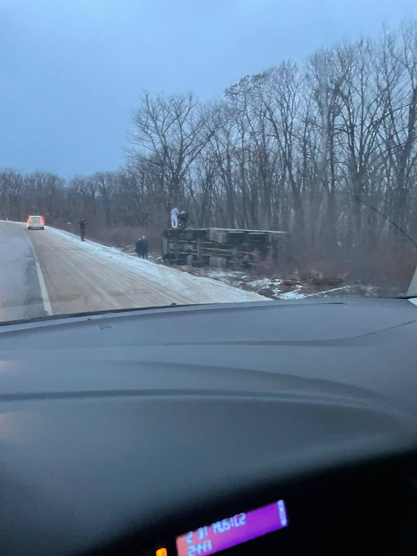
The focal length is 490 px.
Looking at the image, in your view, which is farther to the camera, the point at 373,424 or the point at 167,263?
the point at 167,263

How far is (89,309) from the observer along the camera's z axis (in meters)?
7.97

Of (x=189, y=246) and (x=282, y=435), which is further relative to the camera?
(x=189, y=246)

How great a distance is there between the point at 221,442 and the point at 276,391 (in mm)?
605

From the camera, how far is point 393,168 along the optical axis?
15.3 metres

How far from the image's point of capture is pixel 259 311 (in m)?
4.98

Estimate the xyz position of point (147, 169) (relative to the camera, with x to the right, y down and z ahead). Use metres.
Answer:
(-2.23, -3.97, 18.06)

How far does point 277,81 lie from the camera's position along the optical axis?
67.4 feet

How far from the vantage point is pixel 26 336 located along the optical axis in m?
3.89

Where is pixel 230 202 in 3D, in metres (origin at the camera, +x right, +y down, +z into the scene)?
(1.10, -3.79, 24.86)

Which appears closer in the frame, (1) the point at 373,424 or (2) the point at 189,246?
(1) the point at 373,424

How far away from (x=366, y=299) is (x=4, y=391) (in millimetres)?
4392

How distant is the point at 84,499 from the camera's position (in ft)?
5.33

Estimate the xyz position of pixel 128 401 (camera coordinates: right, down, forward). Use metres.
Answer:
(-0.38, 0.59, 2.35)

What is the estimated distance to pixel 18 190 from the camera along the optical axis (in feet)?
237

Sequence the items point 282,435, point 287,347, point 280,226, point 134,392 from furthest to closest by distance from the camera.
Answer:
point 280,226 > point 287,347 > point 134,392 > point 282,435

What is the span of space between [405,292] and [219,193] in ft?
50.4

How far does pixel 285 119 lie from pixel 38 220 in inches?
1257

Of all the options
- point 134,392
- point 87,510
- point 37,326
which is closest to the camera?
point 87,510

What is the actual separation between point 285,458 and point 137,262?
14322 mm

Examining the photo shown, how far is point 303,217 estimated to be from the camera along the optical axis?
1830cm

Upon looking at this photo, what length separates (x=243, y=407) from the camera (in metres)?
2.29

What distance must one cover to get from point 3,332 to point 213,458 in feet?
8.93
